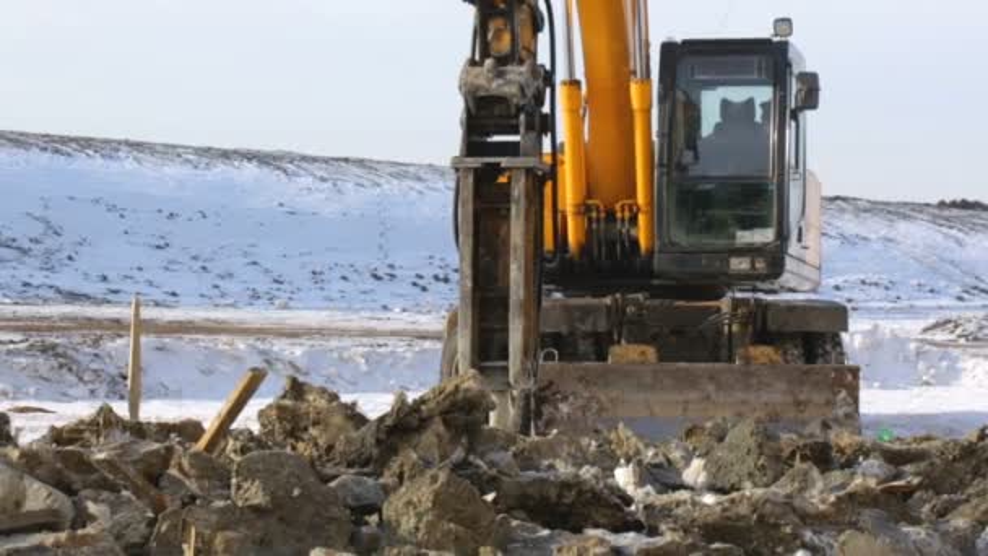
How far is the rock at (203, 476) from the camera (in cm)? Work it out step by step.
Endpoints: (170, 464), (229, 483)
Physical size ≈ 24.6 cm
Size in the image = √((229 − 170)² + (483 − 464)²) = 62 px
Focal length ≈ 2850 px
Depth = focal length × physical size ÷ size in the image = 2850 × 24.6 ÷ 62 = 1130.8 cm
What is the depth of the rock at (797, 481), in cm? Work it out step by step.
Endpoints: (771, 487), (822, 477)
Physical size ≈ 24.3 cm
Size in the image = √((822 − 771)² + (487 − 477)²) = 52 px
Depth = focal length × physical size ÷ size in the image = 2850 × 24.3 ÷ 52 = 1331.8 cm
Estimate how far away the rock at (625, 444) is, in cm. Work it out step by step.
Endpoints: (612, 428), (643, 459)
Physical size ≈ 23.8 cm
Size in the image = √((643 − 612)² + (459 − 428)²) = 44 px
Depth = focal length × physical size ÷ size in the image = 2850 × 23.8 ÷ 44 = 1541.6 cm
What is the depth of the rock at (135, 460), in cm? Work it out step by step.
Endpoints: (106, 445), (165, 471)
Physical size ≈ 26.1 cm
Size in the image = √((165 − 106)² + (471 − 445)²) = 64 px
Depth = focal length × physical size ÷ size in the image = 2850 × 26.1 ÷ 64 = 1162.3 cm
